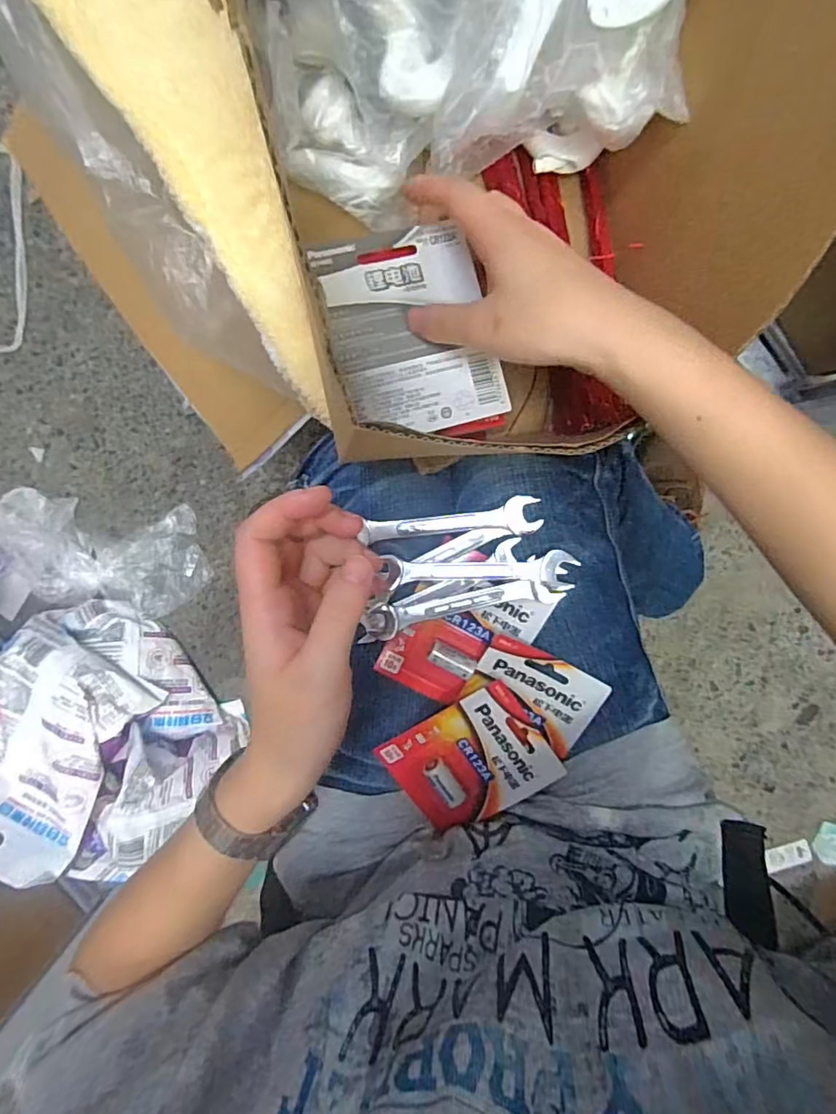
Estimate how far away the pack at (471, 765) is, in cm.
40.6
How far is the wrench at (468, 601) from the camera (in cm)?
39.9
